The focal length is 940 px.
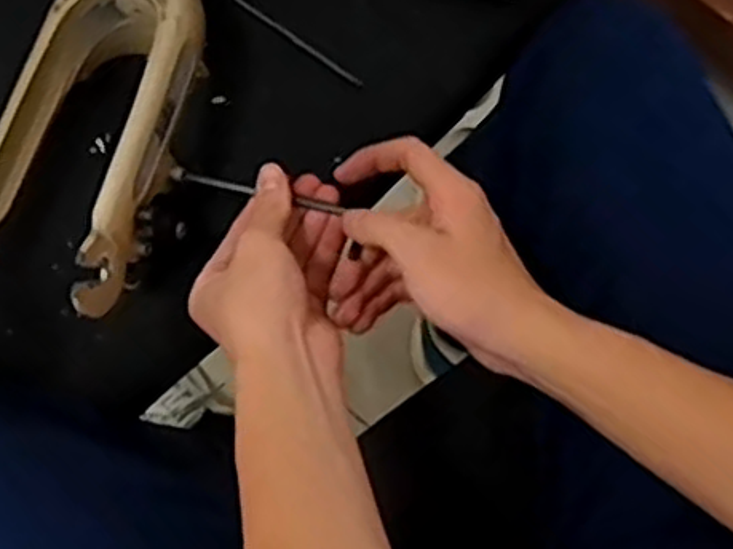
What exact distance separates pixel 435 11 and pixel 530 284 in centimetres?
20.8

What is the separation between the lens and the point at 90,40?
587mm

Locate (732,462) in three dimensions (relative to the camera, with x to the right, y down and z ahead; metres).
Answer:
(0.160, 0.084, 0.438)

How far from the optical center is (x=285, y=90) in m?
0.606

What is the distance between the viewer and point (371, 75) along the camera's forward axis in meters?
0.598

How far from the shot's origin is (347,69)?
59.9 cm

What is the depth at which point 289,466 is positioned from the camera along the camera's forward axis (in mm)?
401

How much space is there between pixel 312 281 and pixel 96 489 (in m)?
0.164

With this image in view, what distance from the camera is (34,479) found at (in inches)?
18.54

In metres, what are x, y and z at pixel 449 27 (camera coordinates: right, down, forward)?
(0.049, -0.153, 0.595)

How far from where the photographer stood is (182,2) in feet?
1.802

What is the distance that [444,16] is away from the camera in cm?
59.7

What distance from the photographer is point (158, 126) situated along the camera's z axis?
1.735 ft

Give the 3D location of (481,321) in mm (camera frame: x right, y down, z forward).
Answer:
(54, 23, 473)
